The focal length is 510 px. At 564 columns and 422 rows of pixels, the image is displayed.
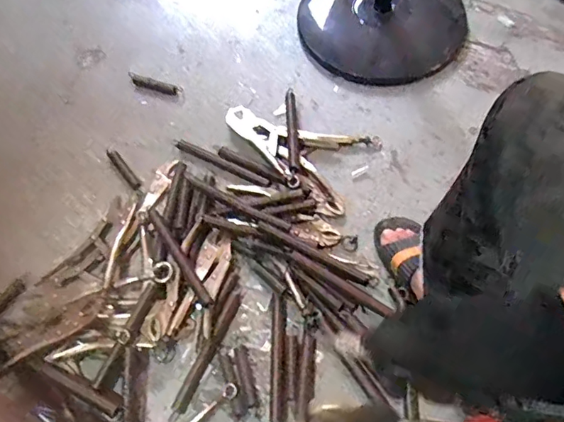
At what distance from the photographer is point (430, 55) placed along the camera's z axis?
3.447 feet

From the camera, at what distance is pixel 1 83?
3.592ft

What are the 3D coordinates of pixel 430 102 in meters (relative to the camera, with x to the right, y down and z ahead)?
(0.296, -0.216, 1.005)

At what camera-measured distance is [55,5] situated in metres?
1.208

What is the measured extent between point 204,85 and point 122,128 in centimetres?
18.9

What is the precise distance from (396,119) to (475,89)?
7.20 inches

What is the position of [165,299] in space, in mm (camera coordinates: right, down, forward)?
(-187, 142, 823)

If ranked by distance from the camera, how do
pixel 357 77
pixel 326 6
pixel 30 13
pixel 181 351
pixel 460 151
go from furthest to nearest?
1. pixel 326 6
2. pixel 30 13
3. pixel 357 77
4. pixel 460 151
5. pixel 181 351

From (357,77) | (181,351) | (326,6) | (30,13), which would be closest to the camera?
(181,351)

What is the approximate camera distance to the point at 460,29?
3.550ft

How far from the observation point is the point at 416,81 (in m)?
1.038

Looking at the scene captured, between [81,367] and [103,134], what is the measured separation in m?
0.451

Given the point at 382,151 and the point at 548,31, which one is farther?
the point at 548,31

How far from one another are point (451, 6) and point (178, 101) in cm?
62.9

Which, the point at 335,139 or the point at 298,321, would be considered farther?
the point at 335,139

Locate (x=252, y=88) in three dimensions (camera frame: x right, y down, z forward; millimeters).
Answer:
(-62, -256, 1057)

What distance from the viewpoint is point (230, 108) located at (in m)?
1.018

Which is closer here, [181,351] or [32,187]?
[181,351]

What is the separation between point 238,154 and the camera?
0.965 meters

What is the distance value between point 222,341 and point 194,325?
5.1cm

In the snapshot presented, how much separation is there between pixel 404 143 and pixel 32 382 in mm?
751

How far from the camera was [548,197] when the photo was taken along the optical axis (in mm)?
412

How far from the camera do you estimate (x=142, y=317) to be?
31.90 inches
